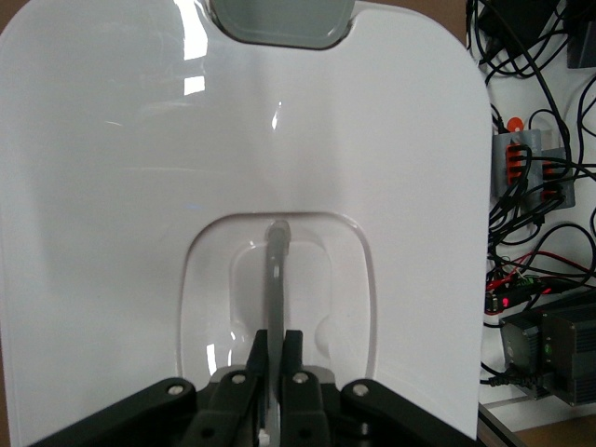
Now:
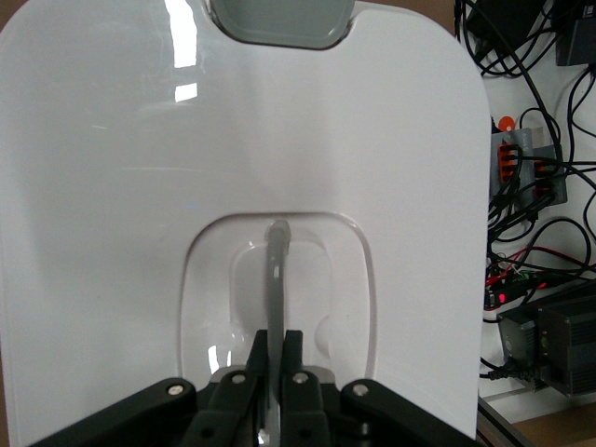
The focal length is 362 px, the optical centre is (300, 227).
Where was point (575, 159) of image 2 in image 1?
[584, 162]
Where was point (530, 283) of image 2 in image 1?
[534, 288]
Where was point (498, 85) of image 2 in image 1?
[508, 85]
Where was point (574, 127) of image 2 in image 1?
[583, 130]
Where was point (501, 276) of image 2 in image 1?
[505, 279]
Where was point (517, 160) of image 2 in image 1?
[525, 161]
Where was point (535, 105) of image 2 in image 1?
[547, 107]
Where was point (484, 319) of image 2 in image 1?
[486, 323]
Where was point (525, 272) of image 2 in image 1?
[530, 276]
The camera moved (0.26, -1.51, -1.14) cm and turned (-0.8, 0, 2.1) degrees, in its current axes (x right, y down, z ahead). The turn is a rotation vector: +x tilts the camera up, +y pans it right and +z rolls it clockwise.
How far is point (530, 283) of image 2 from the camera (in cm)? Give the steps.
In image 1: (534, 288)
Lens distortion: small
Corrected for the turn = (534, 288) rotated by (0.8, 0, -2.1) degrees = (535, 274)
Shift in y = 274 - 283 = -9 px, too small to triangulate
Depth by eye ≈ 58.1 cm
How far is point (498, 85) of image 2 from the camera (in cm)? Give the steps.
In image 1: (508, 85)
Lens distortion: small
Corrected for the turn = (508, 85) rotated by (0.8, 0, -2.1) degrees = (504, 72)
Shift in y = 72 - 85 = -13 px
Pixels from centre = 72 - 227 = -155 px
Depth = (focal length · move down - pixels from centre · move ahead) / shift = (362 · (-1.51) - (-155) · (-1.14)) / (-13) = (-546.62 - 176.7) / (-13) = -723.32 / (-13) = 55.6 cm
